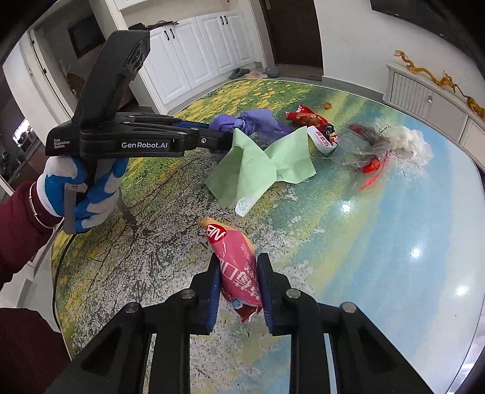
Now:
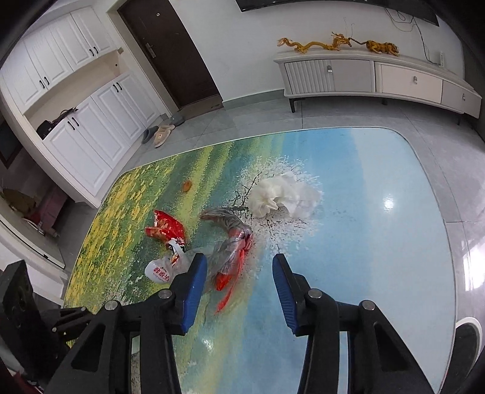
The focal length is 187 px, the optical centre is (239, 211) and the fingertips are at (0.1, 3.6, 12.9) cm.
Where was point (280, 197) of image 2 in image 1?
[411, 142]
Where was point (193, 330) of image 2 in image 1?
[329, 198]
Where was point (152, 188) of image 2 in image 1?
[285, 95]
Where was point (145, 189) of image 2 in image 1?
[275, 93]
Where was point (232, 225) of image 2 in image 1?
[381, 138]
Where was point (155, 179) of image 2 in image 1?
[286, 91]
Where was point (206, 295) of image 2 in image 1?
[347, 176]
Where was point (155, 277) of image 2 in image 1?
[316, 138]
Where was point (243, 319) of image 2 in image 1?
[378, 204]
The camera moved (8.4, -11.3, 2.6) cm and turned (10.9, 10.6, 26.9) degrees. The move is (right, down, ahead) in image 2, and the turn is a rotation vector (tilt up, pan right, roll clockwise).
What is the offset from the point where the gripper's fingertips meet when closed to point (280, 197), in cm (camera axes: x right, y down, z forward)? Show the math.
Same point in image 1: (411, 142)
Lens distortion: too large to triangulate
Depth ≈ 15.7 cm
Right of the camera = (x − centre x) × depth / focal length = (280 − 239) × 15.7 / 187 = 3.4 cm
Down from the camera = (y − centre y) × depth / focal length = (197 − 211) × 15.7 / 187 = -1.2 cm
From the fingertips = (right, down, depth) − fingertips = (3.4, -1.2, 15.7) − (0.1, 3.6, 12.9) = (3.3, -4.8, 2.8) cm
Between the fingers? no
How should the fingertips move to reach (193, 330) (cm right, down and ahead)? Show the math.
Same point in image 1: (329, 198)
Lens distortion: too large to triangulate
Depth ≈ 13.5 cm
Right of the camera ≈ -4.0 cm
Down from the camera ≈ 10.3 cm
From the fingertips = (right, down, depth) − fingertips = (-4.0, 10.3, 13.5) − (0.1, 3.6, 12.9) = (-4.1, 6.7, 0.6) cm
Between the fingers? no
